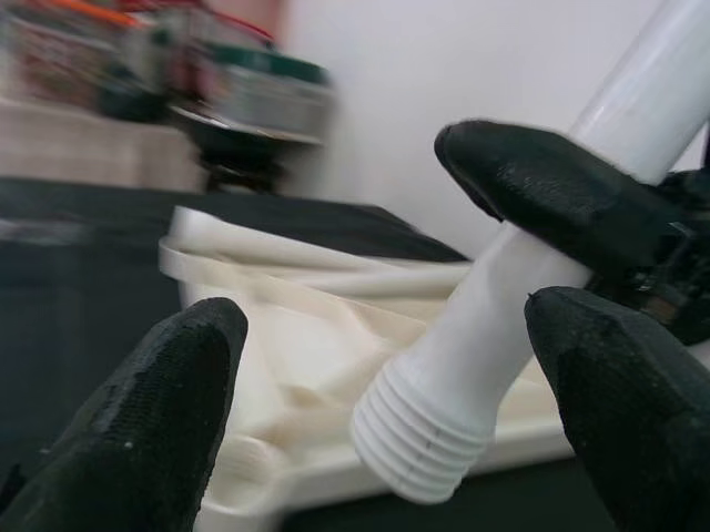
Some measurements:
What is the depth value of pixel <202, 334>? approx. 0.078 m
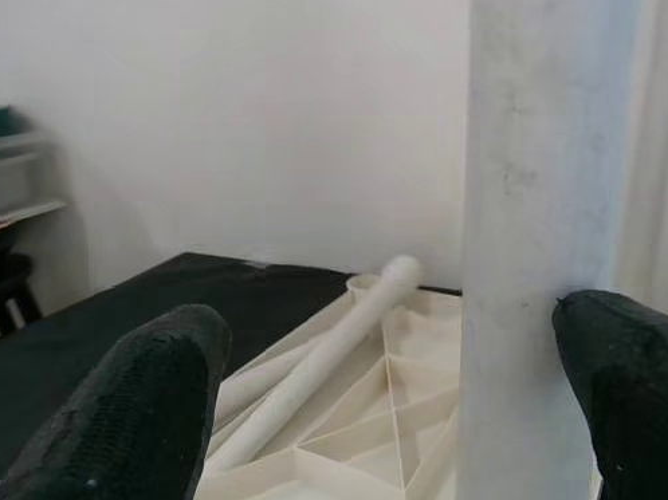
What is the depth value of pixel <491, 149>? approx. 0.099 m
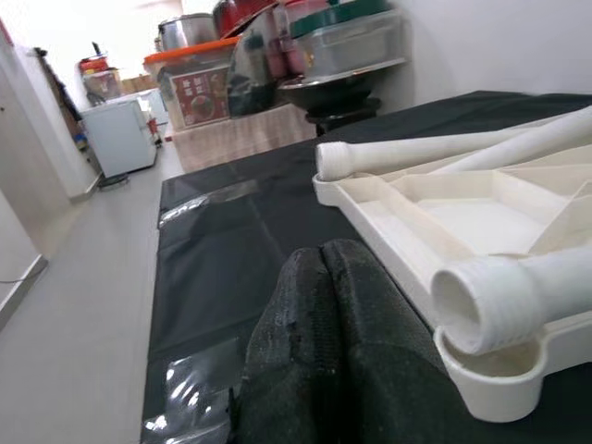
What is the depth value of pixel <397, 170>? approx. 0.490 m
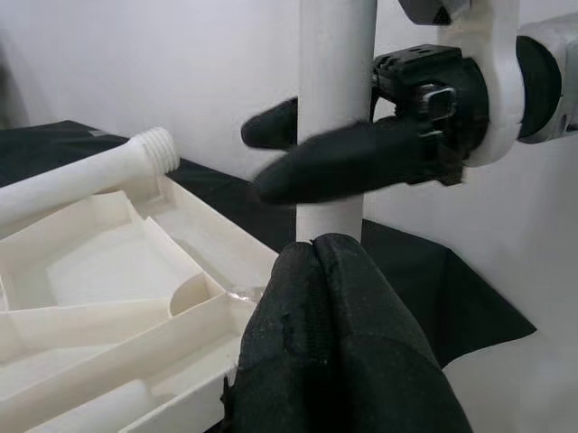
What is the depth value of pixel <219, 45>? approx. 0.469 m
